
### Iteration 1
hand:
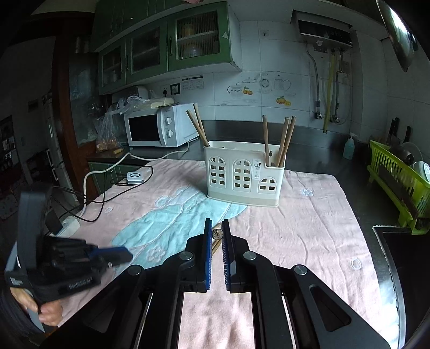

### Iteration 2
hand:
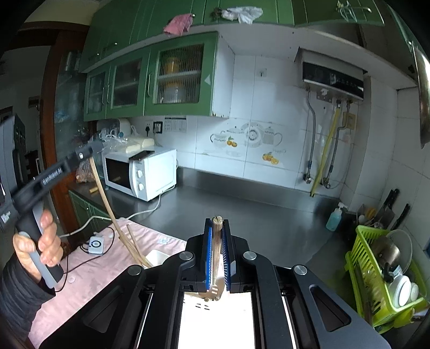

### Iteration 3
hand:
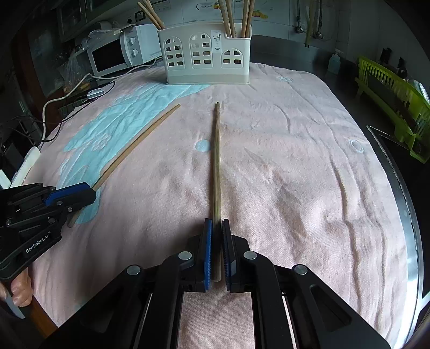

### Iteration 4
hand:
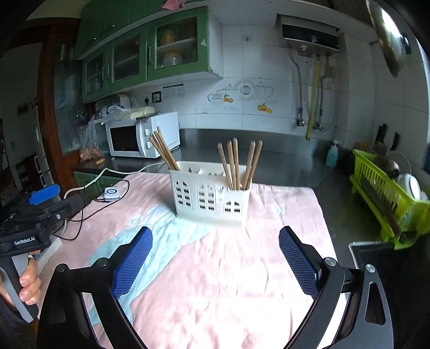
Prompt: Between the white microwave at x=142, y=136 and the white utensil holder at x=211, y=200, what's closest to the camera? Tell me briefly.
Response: I'd say the white utensil holder.

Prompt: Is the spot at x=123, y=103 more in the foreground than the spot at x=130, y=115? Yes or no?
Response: No

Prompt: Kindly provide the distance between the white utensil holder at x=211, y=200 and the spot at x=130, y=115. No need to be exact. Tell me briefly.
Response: 848 millimeters

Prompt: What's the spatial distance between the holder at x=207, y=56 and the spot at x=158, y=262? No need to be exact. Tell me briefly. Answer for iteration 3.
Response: The distance is about 355 millimeters.

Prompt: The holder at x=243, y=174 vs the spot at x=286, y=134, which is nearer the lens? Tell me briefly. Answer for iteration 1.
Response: That's the spot at x=286, y=134.

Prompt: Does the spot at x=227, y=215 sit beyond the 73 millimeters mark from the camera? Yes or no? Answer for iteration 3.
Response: Yes

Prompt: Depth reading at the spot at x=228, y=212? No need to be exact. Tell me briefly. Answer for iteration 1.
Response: Roughly 393 millimeters.

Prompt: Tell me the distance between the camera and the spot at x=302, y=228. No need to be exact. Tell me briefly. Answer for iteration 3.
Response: About 120 millimeters from the camera.

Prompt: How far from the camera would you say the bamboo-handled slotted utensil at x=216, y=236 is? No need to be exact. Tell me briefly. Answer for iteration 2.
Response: 115 millimeters.

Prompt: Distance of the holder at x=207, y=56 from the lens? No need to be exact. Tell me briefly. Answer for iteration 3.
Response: I'd say 265 millimeters.

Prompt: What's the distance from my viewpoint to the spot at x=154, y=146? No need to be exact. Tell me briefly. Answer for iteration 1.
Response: 1030 millimeters, roughly.

